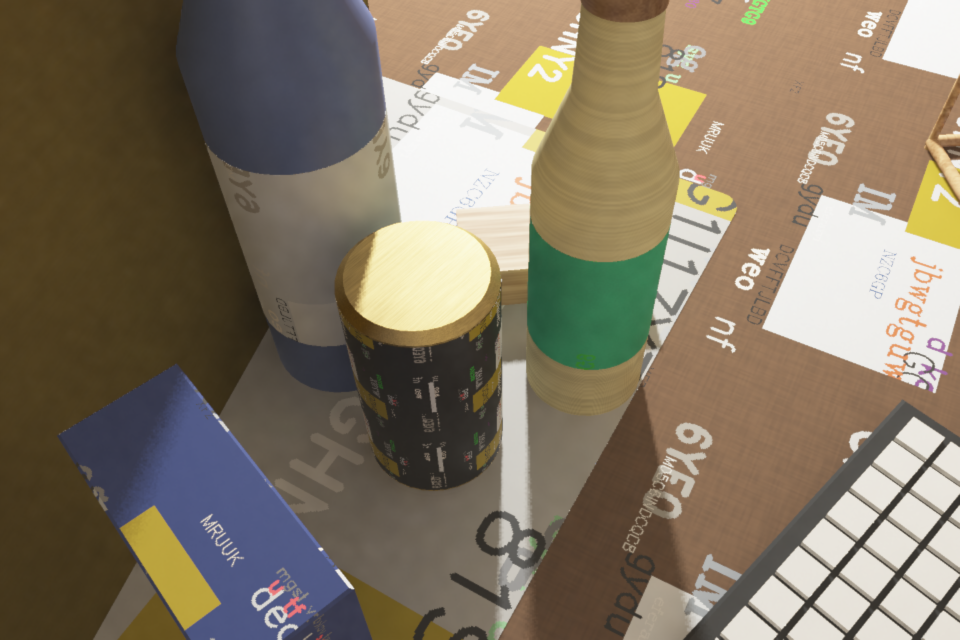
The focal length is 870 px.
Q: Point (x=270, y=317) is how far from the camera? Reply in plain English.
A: From where the picture was taken, point (x=270, y=317) is about 427 mm away.
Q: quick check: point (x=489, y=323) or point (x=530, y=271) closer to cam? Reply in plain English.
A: Of point (x=489, y=323) and point (x=530, y=271), the camera is closer to point (x=489, y=323).
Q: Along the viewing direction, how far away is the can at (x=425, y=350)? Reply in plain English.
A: Measured from the camera, the can at (x=425, y=350) is 327 mm away.
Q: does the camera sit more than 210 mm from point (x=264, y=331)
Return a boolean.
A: true
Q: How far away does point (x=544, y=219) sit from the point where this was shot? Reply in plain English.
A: The depth of point (x=544, y=219) is 353 mm.
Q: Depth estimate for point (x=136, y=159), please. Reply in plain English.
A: Point (x=136, y=159) sits 337 mm from the camera.
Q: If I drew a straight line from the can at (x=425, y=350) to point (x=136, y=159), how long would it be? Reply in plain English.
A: Point (x=136, y=159) lies at a distance from the can at (x=425, y=350) of about 134 mm.
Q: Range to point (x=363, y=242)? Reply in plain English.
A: The depth of point (x=363, y=242) is 354 mm.
